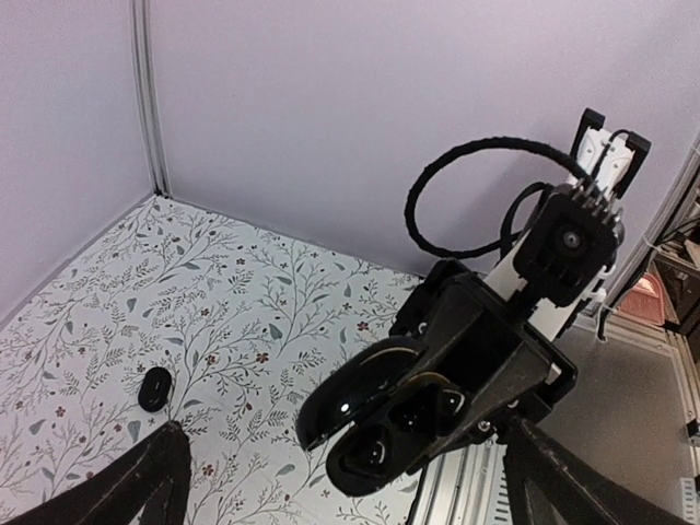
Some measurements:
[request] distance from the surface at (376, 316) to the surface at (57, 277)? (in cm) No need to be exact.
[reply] 60 centimeters
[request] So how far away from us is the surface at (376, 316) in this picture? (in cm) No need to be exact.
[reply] 59 centimeters
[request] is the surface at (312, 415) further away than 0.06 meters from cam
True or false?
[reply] true
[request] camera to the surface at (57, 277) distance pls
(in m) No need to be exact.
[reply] 0.56 meters
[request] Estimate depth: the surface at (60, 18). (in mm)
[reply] 410 millimeters
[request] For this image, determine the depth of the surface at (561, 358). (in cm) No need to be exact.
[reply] 17 centimeters
